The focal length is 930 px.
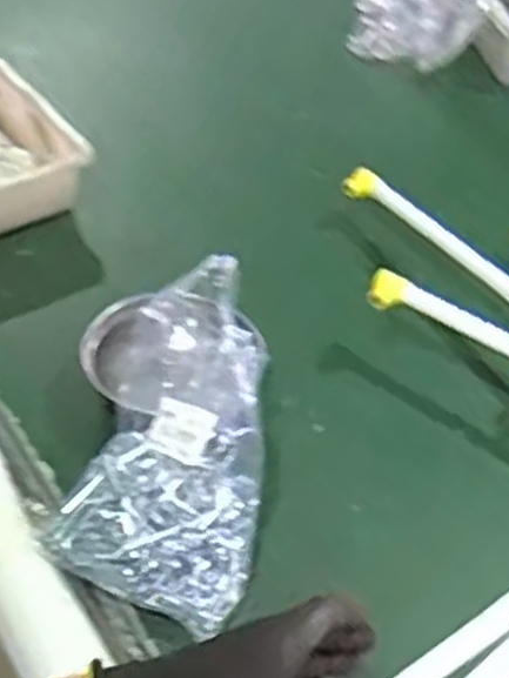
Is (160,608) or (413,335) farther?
(413,335)

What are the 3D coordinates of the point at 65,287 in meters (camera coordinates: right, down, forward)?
(-0.194, -0.052, 0.957)

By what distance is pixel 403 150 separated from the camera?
1088 millimetres

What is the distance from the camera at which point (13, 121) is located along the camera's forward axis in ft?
3.472

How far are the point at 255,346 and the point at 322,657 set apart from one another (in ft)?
0.892

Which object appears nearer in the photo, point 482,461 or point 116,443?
point 116,443

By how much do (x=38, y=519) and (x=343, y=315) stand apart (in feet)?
1.212

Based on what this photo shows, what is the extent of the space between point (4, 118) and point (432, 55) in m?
0.551

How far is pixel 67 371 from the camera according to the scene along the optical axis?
2.690 ft

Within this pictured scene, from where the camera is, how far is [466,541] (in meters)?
0.766

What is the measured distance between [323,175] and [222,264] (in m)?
0.357

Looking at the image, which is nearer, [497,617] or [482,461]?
[497,617]

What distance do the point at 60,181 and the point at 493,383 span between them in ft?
1.539

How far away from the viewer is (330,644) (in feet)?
1.713

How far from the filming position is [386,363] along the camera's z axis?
2.919 feet

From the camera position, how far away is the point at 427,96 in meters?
1.211

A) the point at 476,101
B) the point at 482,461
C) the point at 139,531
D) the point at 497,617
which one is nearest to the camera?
the point at 497,617

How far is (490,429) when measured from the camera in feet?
2.763

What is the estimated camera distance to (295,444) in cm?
81.6

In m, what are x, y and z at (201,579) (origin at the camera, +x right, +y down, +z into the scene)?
(-0.037, 0.172, 0.654)

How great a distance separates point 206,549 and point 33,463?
0.192 metres

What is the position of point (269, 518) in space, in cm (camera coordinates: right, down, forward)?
(1.3, 14.6, 75.3)

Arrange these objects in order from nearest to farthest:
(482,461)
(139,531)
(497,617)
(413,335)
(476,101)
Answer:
(497,617), (139,531), (482,461), (413,335), (476,101)
